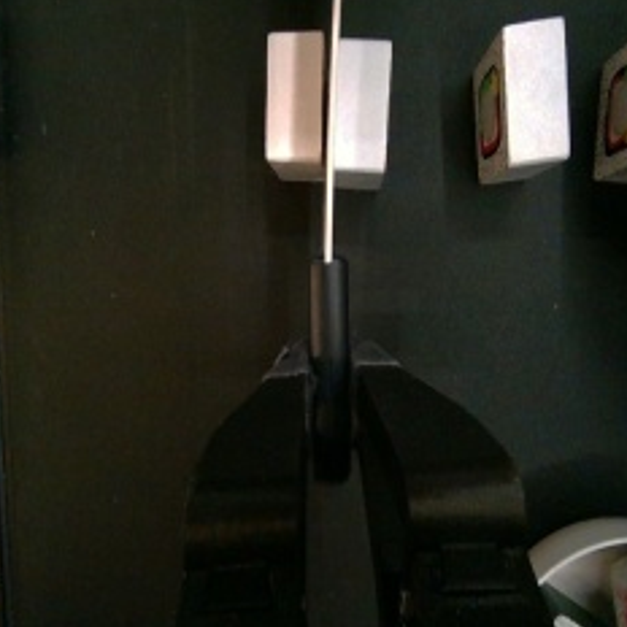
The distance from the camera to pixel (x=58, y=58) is 24.3 cm.
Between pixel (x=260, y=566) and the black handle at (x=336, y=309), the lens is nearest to pixel (x=260, y=566).
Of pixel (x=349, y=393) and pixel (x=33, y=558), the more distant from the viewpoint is pixel (x=33, y=558).
